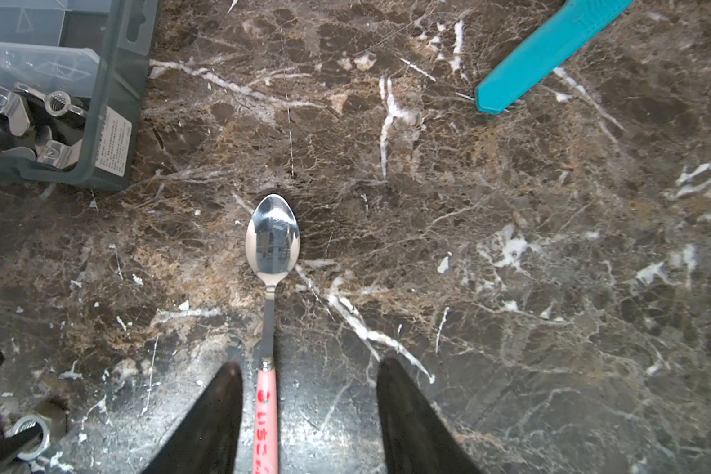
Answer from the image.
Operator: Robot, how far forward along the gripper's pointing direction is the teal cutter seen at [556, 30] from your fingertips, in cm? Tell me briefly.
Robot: About 17.9 cm, forward only.
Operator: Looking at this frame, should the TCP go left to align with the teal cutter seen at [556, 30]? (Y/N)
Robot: N.
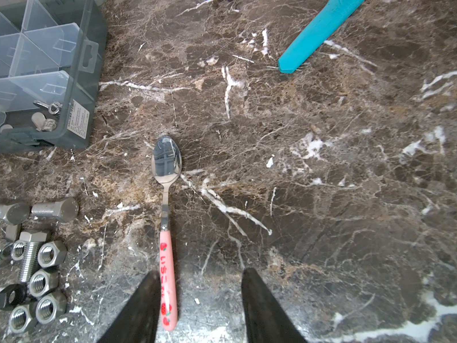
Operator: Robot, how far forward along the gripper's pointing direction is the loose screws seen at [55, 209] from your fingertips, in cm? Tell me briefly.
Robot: About 10.7 cm, forward only.
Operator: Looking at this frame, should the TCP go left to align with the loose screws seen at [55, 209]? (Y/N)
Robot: Y.
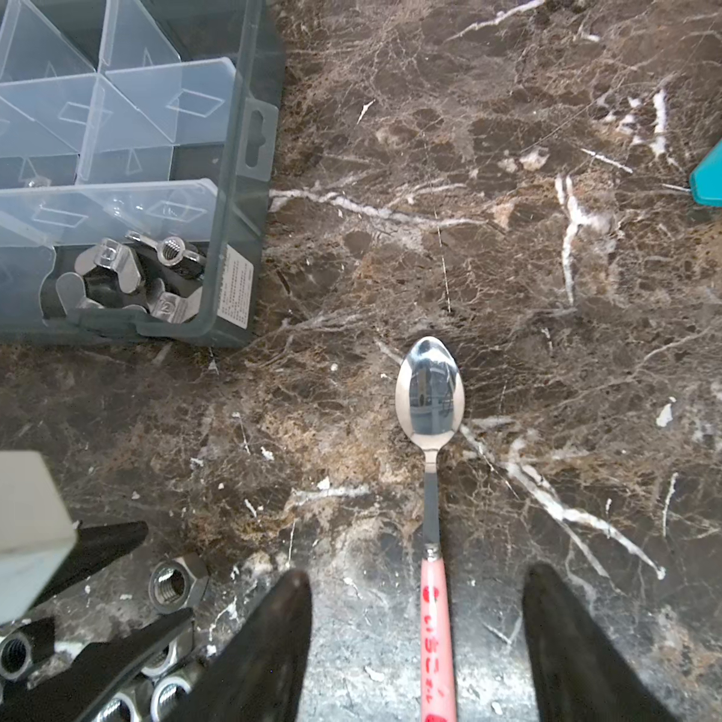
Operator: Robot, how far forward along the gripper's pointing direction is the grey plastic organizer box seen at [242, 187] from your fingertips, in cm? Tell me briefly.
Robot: About 16.5 cm, forward only.
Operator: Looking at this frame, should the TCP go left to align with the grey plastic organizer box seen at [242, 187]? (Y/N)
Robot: Y.
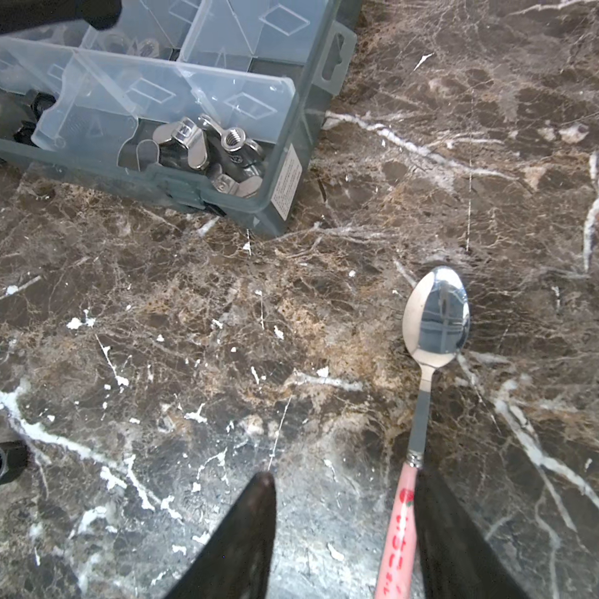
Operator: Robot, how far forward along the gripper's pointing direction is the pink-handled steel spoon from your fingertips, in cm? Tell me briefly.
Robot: About 8.8 cm, forward only.
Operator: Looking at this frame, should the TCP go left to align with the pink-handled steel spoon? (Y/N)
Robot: N.
